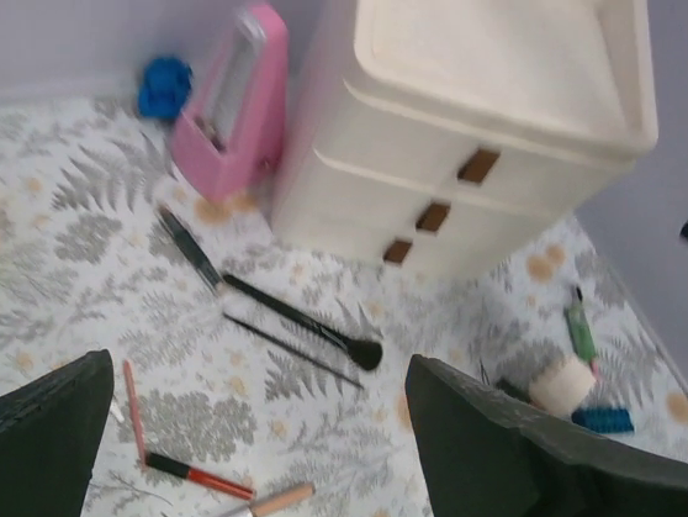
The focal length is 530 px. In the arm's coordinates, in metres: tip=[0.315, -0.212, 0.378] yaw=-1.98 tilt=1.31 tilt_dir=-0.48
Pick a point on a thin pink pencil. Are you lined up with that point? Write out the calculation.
Thin pink pencil: pixel (130, 381)
Spot straight below the gripper: (160, 489)
Offset right in the picture ~ -0.036 m
Offset up in the picture ~ 0.096 m
Picture right, in the arm's axes = (cos(yaw), sin(yaw)) = (cos(-1.98), sin(-1.98)) = (-0.398, -0.917)
Picture up, in the arm's axes = (-sin(yaw), cos(yaw)) = (0.917, -0.398)
Move = offset right * picture right + offset up * picture up = -0.036 * (-0.398, -0.917) + 0.096 * (0.917, -0.398) = (0.102, -0.005) m
New position = tip + move = (0.315, -0.212) + (0.102, -0.005) = (0.417, -0.217) m
Distance to move = sqrt(0.102**2 + (-0.005)**2) = 0.102 m
Lined up (within 0.02 m)? 0.102 >= 0.02, so no
